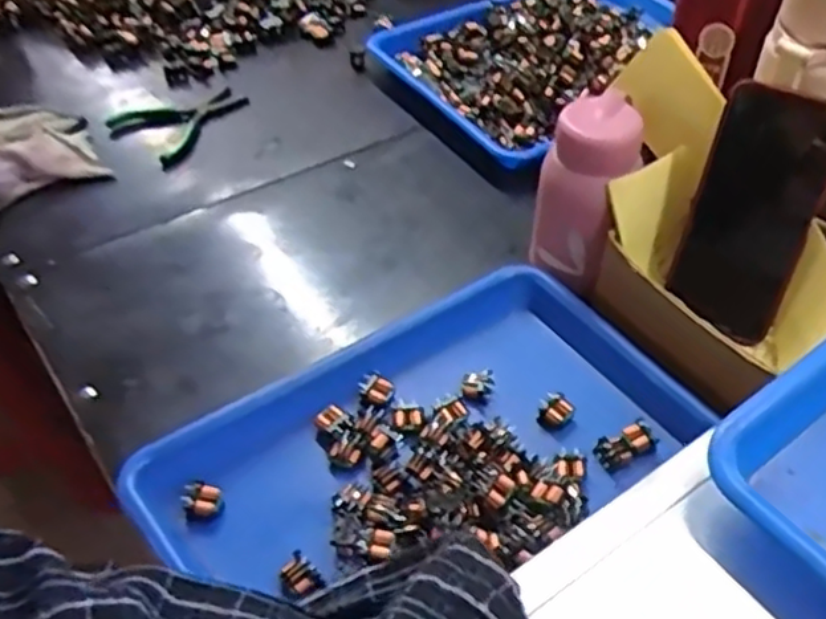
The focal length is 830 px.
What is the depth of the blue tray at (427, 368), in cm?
53.1
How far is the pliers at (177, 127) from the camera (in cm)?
77.2
